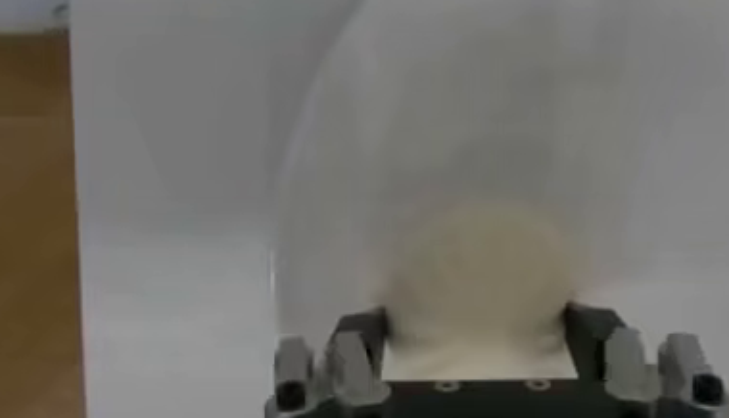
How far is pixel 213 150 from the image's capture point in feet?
0.802

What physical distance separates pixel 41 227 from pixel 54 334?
0.156 metres

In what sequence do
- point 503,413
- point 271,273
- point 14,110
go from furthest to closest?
point 14,110 > point 271,273 > point 503,413

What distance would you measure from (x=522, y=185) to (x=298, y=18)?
4.12 inches

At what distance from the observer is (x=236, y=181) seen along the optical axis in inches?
9.68

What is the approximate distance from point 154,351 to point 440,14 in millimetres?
168

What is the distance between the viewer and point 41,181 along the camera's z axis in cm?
94.4

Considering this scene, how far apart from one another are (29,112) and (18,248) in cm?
19.3

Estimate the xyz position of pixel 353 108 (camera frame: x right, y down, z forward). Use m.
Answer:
(-0.003, -0.037, 0.230)

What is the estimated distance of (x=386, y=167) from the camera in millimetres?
236

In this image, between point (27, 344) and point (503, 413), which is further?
point (27, 344)

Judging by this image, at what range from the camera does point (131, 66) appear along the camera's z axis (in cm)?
24.2

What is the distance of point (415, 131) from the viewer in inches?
9.19

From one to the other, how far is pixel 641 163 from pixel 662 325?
0.066m

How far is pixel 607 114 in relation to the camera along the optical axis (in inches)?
9.04

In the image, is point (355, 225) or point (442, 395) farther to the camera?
point (355, 225)

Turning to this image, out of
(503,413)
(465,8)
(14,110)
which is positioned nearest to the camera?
(503,413)

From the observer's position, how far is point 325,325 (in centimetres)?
24.2

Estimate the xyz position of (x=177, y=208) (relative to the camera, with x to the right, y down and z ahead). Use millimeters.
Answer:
(-69, -1, 249)

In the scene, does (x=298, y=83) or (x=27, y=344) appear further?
(x=27, y=344)

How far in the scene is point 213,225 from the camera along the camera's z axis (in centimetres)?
24.9

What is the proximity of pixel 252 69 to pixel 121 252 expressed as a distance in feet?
0.278

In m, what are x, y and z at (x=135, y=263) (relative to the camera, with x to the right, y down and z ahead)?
(-0.085, 0.020, 0.253)
